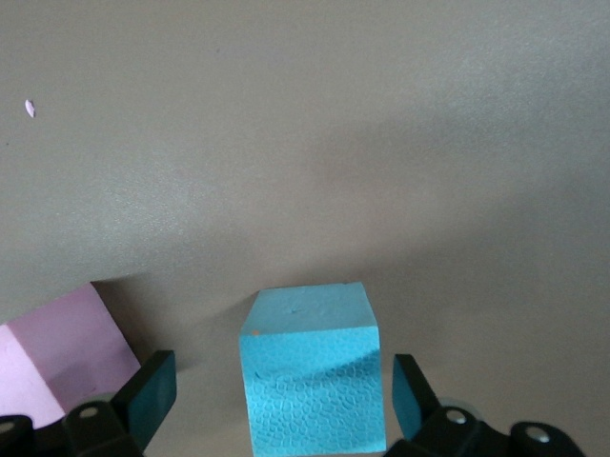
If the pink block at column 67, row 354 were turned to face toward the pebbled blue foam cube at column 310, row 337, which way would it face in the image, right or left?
right
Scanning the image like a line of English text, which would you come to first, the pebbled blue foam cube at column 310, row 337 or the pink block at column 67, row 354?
the pink block
